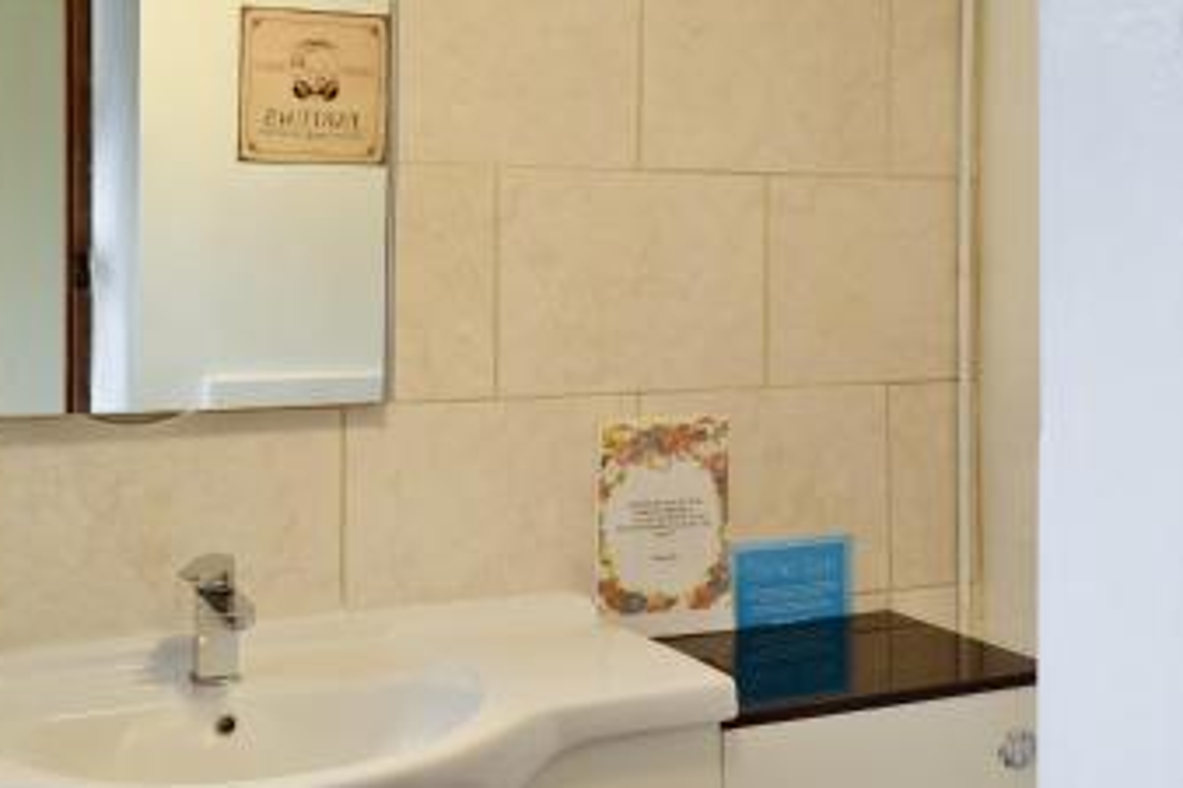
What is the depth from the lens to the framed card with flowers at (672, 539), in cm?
183.2
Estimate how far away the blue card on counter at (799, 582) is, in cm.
191.2
